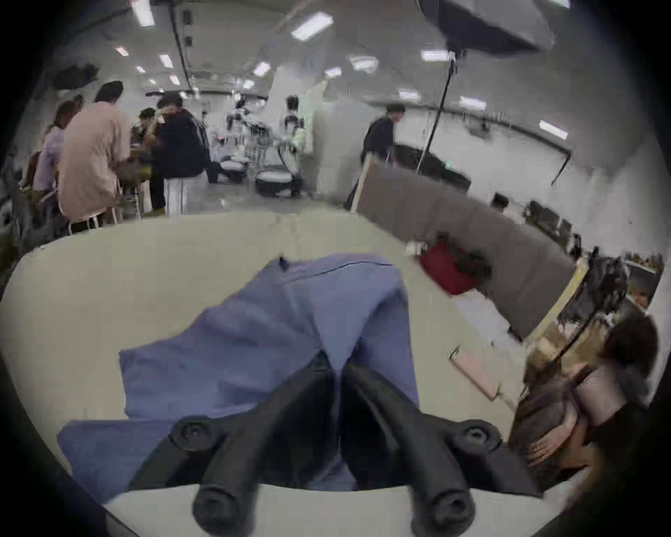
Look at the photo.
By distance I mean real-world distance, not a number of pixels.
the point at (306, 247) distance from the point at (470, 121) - 23.3 feet
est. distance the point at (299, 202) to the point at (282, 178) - 1.4 feet
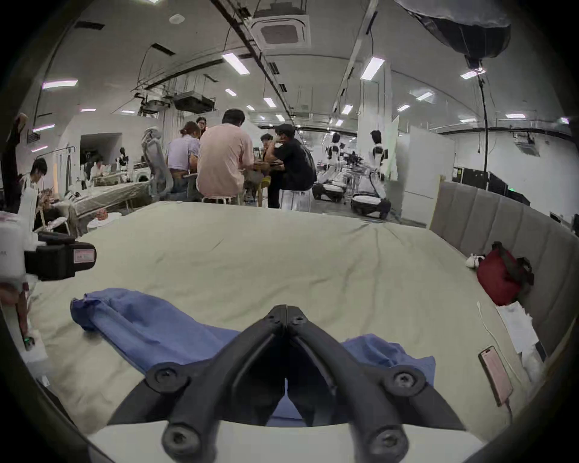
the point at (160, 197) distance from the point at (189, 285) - 5.3 feet
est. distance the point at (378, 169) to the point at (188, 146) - 9.2 feet
